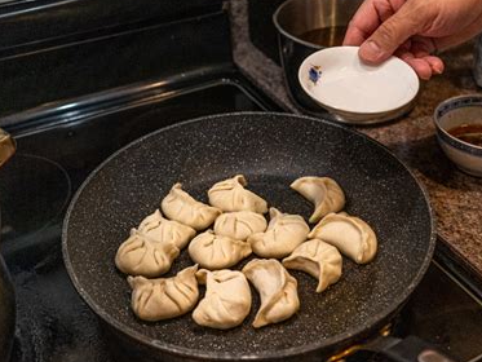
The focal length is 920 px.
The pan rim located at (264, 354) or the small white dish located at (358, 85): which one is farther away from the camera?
small white dish
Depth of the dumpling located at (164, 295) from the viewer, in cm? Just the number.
75.7
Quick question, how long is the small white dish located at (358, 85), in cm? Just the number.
11.6
